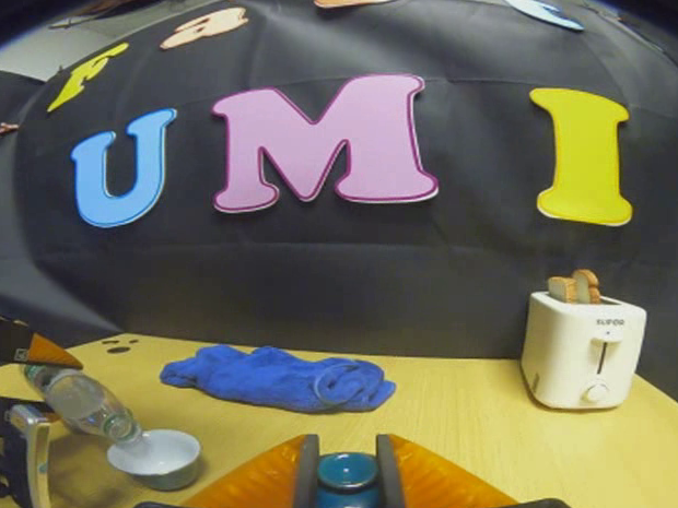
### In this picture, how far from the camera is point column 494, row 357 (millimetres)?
517

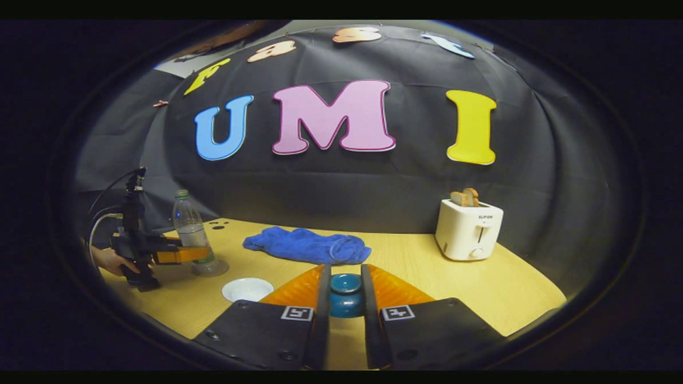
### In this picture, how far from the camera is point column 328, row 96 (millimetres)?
433

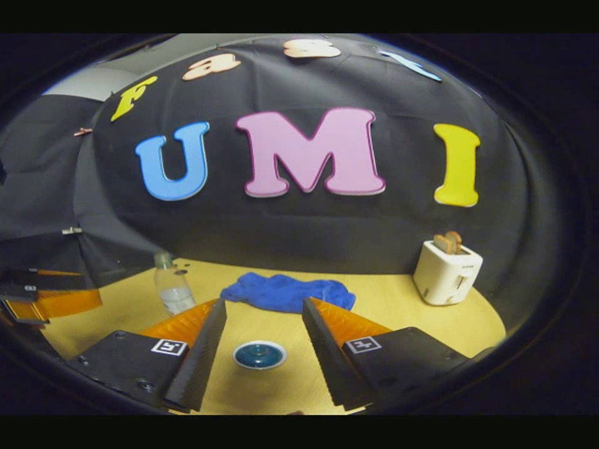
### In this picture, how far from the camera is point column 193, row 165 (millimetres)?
471

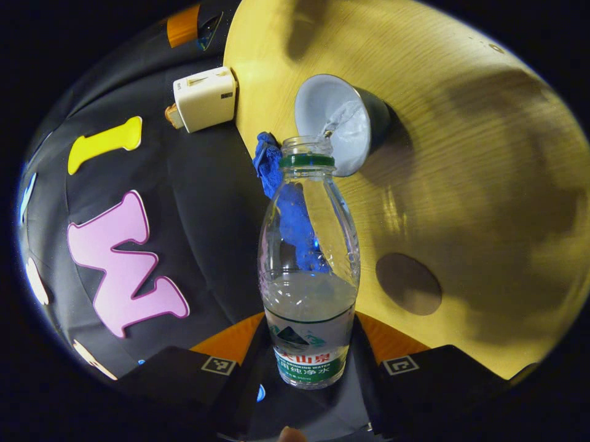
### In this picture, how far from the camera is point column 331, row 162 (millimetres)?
98

